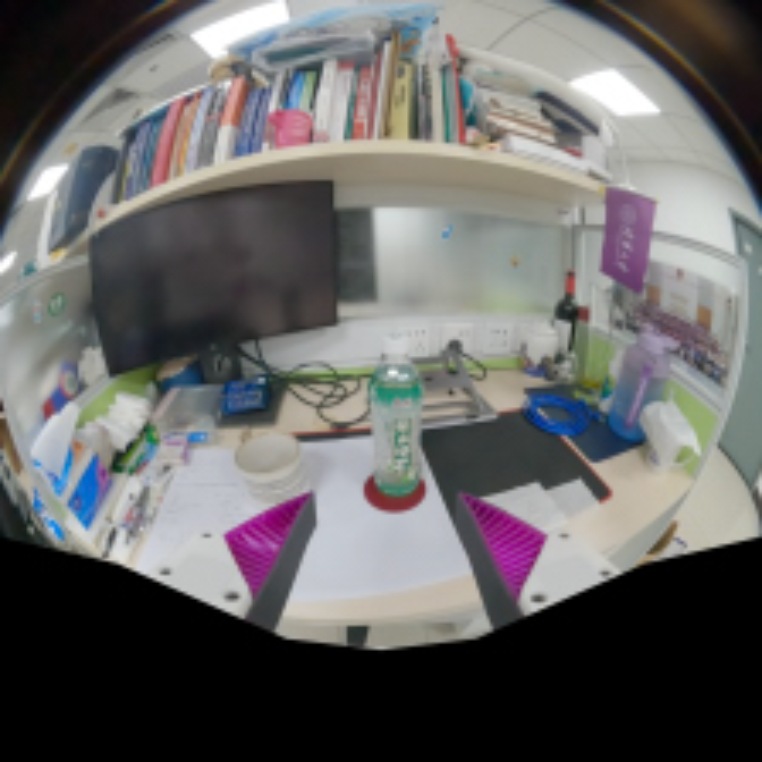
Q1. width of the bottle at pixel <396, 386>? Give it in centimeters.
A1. approx. 5.2 cm

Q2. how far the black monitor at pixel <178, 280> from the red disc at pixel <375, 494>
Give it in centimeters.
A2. approx. 52.5 cm

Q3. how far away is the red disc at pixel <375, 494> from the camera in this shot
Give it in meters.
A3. approx. 0.386 m

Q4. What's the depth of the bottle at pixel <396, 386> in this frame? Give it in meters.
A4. approx. 0.307 m

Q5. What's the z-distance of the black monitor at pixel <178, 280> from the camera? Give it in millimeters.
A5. approx. 453 mm

